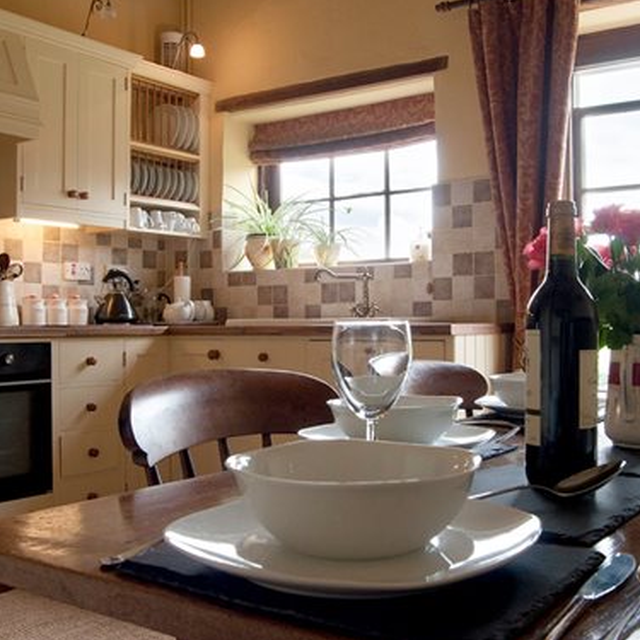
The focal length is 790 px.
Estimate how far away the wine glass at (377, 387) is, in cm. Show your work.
Endpoints: (371, 318), (371, 441)
Real span ≈ 13.1 cm
Span in pixels = 441 − 318 = 123 px
Depth = focal length × real span / span in pixels = 790 × 13.1 / 123 = 84.1 cm
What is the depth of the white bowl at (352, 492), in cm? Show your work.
Endpoints: (226, 467), (479, 467)
Real span ≈ 16.0 cm
Span in pixels = 479 − 226 = 253 px
Depth = focal length × real span / span in pixels = 790 × 16.0 / 253 = 50.0 cm
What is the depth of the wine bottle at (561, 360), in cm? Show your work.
Endpoints: (561, 199), (559, 482)
Real span ≈ 31.1 cm
Span in pixels = √((561 − 559)² + (482 − 199)²) = 283 px
Depth = focal length × real span / span in pixels = 790 × 31.1 / 283 = 86.8 cm
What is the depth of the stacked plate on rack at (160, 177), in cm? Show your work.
Endpoints: (130, 175), (199, 185)
Real span ≈ 38.8 cm
Span in pixels = √((199 − 130)² + (185 − 175)²) = 70 px
Depth = focal length × real span / span in pixels = 790 × 38.8 / 70 = 437.9 cm
